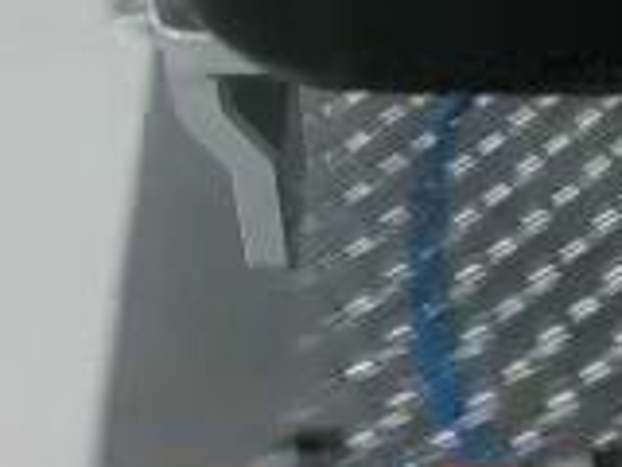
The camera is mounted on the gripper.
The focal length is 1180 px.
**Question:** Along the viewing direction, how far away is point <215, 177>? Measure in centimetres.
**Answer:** Approx. 34.5 cm

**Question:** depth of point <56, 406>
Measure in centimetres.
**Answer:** Approx. 30.3 cm

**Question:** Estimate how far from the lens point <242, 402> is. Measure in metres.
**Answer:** Approx. 0.299 m

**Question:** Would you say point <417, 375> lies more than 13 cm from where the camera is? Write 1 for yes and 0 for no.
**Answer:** 1

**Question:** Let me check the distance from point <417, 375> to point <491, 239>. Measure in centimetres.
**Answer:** Approx. 4.9 cm

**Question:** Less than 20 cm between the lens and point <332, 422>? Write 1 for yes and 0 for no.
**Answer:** 0

